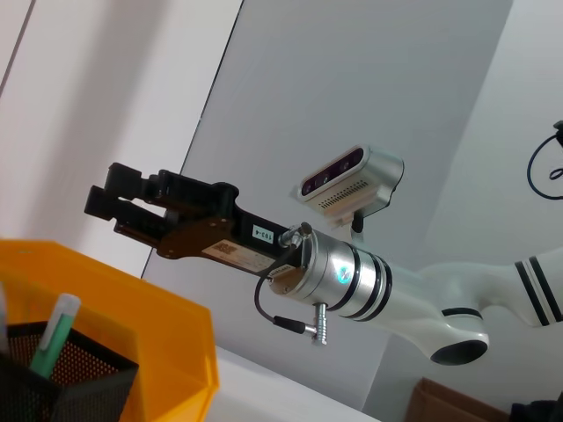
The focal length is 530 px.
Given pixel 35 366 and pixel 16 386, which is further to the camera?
pixel 35 366

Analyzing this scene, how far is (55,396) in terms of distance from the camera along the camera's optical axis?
27.3 centimetres

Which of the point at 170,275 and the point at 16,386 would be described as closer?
the point at 16,386

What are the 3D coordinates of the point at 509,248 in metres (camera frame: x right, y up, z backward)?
(1.105, -0.164, -2.553)

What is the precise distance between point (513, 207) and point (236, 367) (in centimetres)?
216.8

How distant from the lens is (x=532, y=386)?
2.609 m

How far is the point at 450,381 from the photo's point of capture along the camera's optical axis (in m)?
2.669

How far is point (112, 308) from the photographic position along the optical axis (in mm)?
499

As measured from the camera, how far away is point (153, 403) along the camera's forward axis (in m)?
0.456

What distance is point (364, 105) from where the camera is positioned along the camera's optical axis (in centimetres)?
84.1

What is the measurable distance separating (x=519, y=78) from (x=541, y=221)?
69.2 cm

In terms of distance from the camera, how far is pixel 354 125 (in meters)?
0.841

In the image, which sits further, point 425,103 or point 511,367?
point 511,367

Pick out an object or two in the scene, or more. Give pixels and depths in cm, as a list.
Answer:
- trash can (133, 308): 49.6 cm

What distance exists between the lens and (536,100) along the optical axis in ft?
8.445

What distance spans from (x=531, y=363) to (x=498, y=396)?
229 mm

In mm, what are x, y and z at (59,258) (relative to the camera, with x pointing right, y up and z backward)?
(-205, -42, -512)

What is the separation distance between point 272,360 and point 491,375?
2.170m
